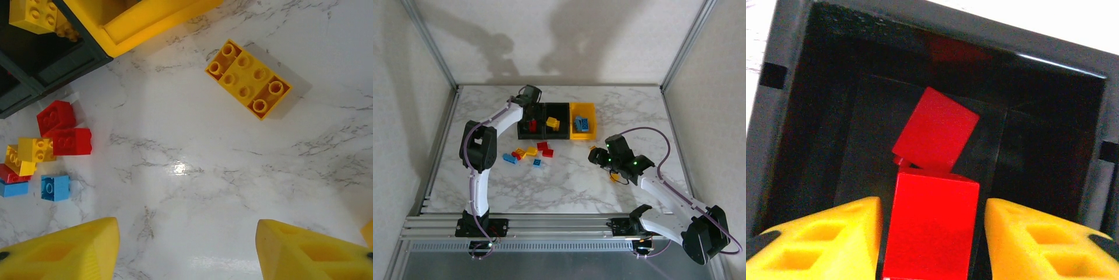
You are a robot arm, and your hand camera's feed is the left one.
The estimated width of the long brick located at (249, 78) is 3.1 centimetres.
The depth of the long brick located at (249, 78) is 17.0 centimetres.
